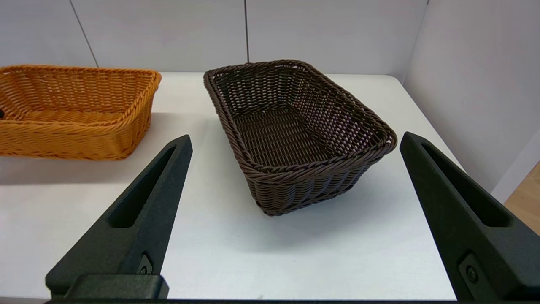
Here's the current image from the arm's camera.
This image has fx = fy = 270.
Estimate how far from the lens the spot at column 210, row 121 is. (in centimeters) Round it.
52 cm
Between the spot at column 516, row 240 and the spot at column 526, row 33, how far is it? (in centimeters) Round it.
43 cm
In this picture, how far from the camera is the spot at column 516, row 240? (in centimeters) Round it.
7 cm
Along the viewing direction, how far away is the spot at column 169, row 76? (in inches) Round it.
27 in
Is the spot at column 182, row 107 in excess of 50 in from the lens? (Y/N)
N
